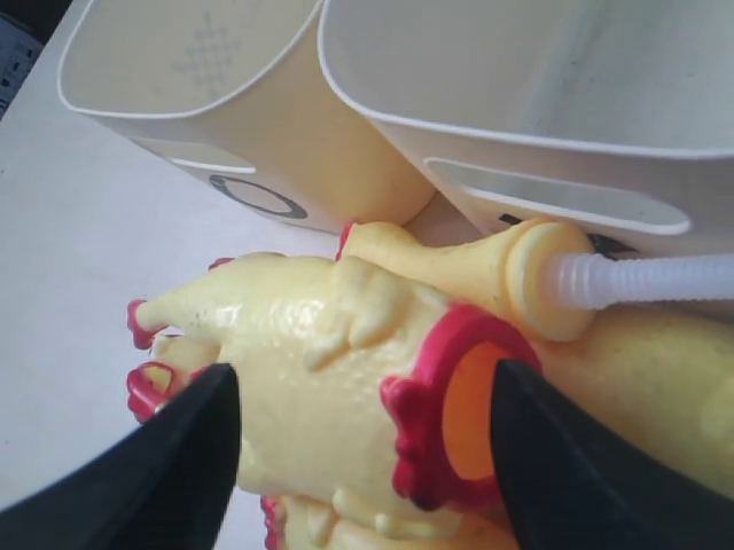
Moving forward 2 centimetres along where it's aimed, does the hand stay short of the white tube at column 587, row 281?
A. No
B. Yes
B

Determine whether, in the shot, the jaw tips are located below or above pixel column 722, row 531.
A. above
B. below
A

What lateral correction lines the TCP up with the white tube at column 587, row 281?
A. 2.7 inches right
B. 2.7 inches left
A

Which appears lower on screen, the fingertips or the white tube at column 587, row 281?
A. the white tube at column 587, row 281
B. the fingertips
B

